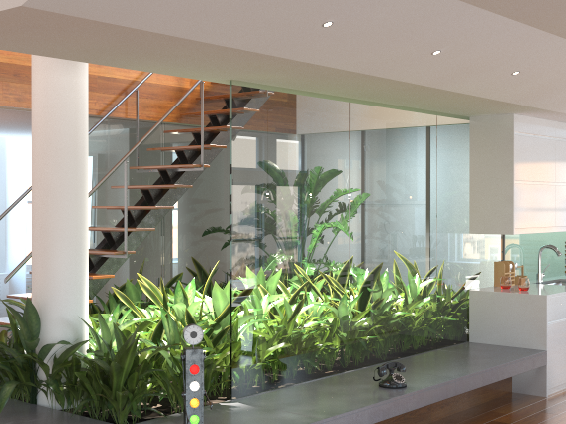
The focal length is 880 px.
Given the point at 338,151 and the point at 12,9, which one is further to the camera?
the point at 338,151

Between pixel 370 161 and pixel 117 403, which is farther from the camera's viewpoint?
pixel 370 161

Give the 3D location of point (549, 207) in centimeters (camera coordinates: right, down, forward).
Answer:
(232, -4, 774)

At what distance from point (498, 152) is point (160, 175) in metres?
2.79

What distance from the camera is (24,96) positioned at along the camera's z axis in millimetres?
6786

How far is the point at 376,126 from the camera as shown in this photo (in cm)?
637

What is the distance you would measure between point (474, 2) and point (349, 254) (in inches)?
88.9

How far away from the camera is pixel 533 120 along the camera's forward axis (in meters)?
7.47

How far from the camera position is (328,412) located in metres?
4.92

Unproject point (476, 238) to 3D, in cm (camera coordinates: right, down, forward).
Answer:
(165, 23, 756)

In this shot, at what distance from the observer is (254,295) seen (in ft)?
17.6

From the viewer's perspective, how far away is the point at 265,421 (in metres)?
4.72

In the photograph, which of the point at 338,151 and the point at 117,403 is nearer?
the point at 117,403

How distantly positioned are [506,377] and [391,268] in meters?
1.15

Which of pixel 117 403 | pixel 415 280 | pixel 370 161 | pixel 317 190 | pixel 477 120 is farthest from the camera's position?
pixel 477 120

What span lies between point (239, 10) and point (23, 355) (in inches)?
90.1

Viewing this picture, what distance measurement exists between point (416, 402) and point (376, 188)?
162 centimetres

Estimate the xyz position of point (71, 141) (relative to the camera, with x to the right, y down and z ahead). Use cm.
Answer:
(-123, -41, 511)

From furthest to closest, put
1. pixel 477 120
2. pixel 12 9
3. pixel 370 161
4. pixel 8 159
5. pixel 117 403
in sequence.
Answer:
1. pixel 8 159
2. pixel 477 120
3. pixel 370 161
4. pixel 117 403
5. pixel 12 9

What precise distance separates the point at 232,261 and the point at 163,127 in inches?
124

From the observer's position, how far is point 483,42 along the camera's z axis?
500 cm

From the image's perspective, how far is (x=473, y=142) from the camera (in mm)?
7413

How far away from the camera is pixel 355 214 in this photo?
243 inches
